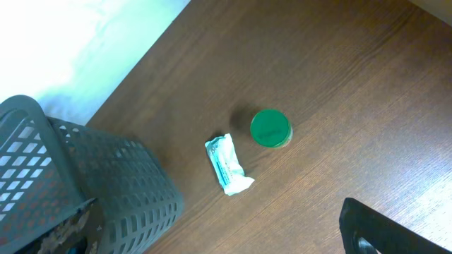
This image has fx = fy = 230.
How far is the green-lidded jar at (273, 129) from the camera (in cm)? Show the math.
Actual size ≈ 7.2 cm
Endpoints: (251, 122), (291, 135)
Apparent size = sqrt((291 - 251)^2 + (135 - 122)^2) = 42 px
Distance = focal length * actual size / apparent size = 230 * 7.2 / 42 = 39.4 cm
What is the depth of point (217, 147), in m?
0.467
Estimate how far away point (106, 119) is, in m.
0.640
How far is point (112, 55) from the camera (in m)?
0.558
